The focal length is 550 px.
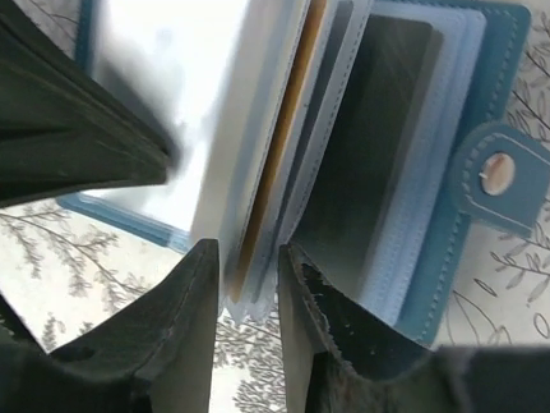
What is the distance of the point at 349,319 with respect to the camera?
92 millimetres

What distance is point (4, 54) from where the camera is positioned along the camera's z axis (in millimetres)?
153

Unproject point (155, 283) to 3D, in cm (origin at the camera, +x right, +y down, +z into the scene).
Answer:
(-4.7, 3.0, 21.6)

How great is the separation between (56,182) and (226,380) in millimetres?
95

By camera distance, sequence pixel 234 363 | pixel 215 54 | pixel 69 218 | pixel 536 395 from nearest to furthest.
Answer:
pixel 536 395, pixel 215 54, pixel 234 363, pixel 69 218

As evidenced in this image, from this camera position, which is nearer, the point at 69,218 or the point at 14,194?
the point at 14,194

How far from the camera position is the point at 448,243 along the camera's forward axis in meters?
0.160

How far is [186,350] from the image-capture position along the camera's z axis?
0.085 m

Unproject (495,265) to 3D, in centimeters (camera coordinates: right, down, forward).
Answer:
(6.7, 1.8, 17.2)

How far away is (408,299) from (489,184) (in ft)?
0.135

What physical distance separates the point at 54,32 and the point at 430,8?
0.155m

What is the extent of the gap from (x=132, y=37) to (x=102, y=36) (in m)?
0.014

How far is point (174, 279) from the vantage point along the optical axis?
0.371 feet

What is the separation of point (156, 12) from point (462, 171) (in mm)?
116

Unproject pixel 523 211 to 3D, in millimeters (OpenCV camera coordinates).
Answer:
(68, 1, 154)

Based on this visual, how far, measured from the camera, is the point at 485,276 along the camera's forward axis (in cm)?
17.3

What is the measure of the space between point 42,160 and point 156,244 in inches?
2.15

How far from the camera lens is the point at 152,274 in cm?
21.6

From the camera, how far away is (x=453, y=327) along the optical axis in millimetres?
178

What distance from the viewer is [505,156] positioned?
14.8 centimetres

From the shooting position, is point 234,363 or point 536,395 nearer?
point 536,395

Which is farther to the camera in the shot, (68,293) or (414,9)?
(68,293)

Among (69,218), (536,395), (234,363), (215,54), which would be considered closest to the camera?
(536,395)
